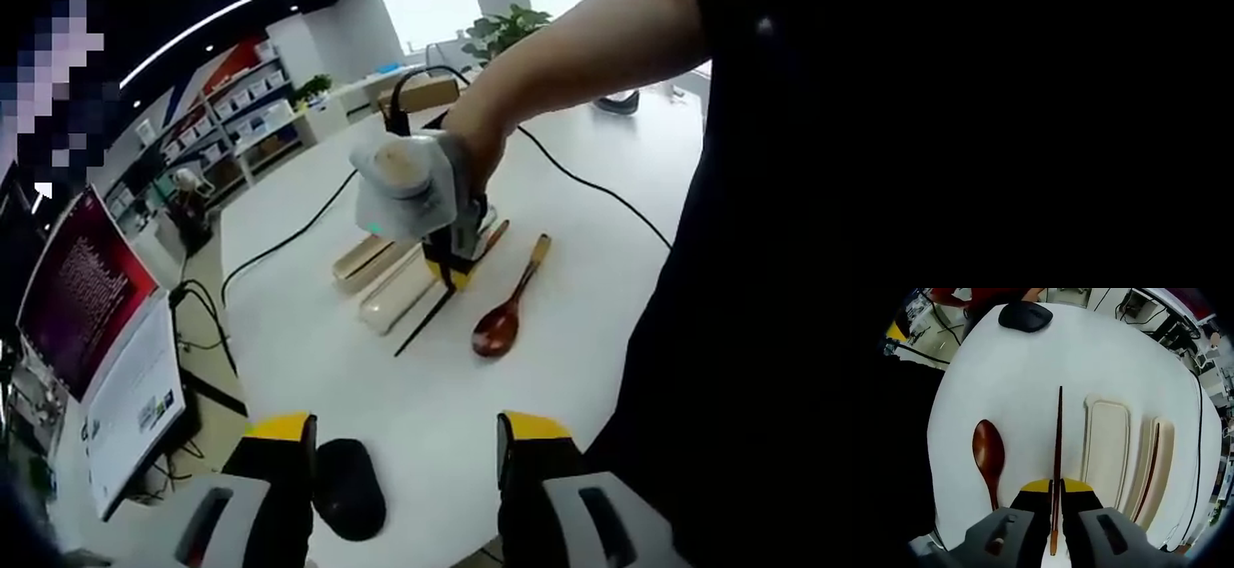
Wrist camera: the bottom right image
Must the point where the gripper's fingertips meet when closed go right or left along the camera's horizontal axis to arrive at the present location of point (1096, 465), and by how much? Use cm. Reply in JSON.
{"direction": "right", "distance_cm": 3.5}

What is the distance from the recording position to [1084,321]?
154 millimetres

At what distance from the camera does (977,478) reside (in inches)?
4.62

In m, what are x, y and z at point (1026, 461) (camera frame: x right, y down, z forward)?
(-0.029, 0.039, 0.123)

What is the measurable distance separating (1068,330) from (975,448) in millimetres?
202

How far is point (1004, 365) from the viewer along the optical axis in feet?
0.451

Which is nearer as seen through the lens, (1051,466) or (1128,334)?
(1051,466)

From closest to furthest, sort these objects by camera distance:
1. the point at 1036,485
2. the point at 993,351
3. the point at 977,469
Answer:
the point at 1036,485 < the point at 977,469 < the point at 993,351

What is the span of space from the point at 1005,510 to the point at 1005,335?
0.710 ft

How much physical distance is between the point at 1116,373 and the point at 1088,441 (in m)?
0.099

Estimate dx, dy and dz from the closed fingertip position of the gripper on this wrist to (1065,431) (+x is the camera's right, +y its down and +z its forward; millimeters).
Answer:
(1, -48, 1)

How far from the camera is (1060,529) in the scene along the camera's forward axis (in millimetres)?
113

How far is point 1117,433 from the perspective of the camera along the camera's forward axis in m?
0.128

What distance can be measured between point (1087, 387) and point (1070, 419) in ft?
0.143

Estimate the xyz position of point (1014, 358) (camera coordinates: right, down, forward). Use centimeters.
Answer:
(-5.0, -8.7, 13.9)

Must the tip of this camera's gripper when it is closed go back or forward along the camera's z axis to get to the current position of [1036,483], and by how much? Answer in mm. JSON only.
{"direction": "back", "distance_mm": 34}

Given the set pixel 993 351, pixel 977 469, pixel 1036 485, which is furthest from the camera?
pixel 993 351

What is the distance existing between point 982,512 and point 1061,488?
0.394 feet

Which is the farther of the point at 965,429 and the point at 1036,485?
the point at 965,429

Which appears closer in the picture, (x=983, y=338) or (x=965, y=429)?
(x=965, y=429)

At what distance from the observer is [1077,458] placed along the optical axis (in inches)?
4.92

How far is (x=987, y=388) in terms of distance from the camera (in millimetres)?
133

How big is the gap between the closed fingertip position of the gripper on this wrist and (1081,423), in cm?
5.9

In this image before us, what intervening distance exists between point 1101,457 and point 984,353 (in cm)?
20.9

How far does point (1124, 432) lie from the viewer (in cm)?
12.9

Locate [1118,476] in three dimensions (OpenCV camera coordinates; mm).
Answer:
(76, 62, 122)

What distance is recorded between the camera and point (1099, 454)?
125 millimetres
